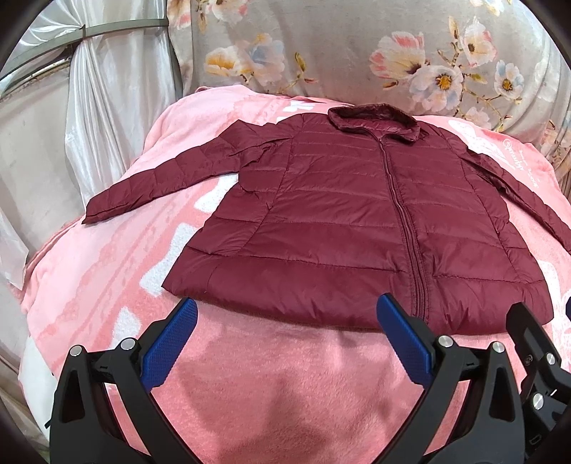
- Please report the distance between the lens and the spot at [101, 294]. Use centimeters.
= 20.9
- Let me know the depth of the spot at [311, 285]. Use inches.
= 6.9
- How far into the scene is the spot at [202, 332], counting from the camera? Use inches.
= 7.1
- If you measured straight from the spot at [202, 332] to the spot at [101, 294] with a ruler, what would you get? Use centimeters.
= 17.1
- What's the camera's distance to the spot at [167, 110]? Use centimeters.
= 55.2
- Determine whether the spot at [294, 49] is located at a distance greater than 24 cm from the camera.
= Yes
